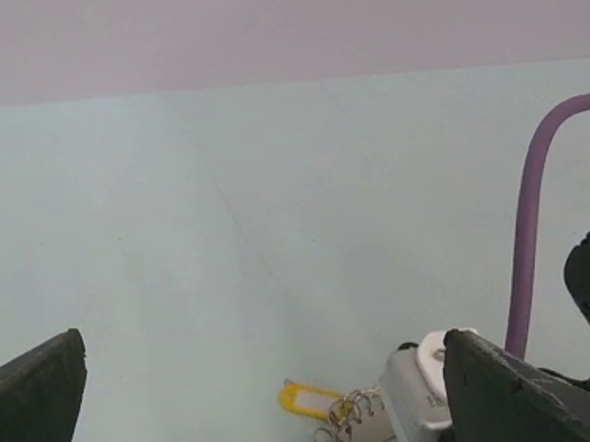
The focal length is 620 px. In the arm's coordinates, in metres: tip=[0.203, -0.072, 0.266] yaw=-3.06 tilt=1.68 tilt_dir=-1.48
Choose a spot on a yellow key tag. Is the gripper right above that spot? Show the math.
Yellow key tag: at (303, 400)
Spot straight below the gripper: below the picture
Offset right in the picture: about 0.047 m
Offset up in the picture: about 0.165 m
Picture right, in the arm's axes = (cos(yaw), sin(yaw)) = (cos(-3.06), sin(-3.06)) = (-0.997, -0.082)
Picture up, in the arm's axes = (-sin(yaw), cos(yaw)) = (0.082, -0.997)
Move = offset right * picture right + offset up * picture up = 0.047 * (-0.997, -0.082) + 0.165 * (0.082, -0.997) = (-0.033, -0.168) m
Goal = tip + move = (0.203, -0.072) + (-0.033, -0.168) = (0.170, -0.240) m
Distance to move = sqrt((-0.033)^2 + (-0.168)^2) = 0.171 m
Lined up (within 0.02 m)? 0.171 >= 0.02, so no
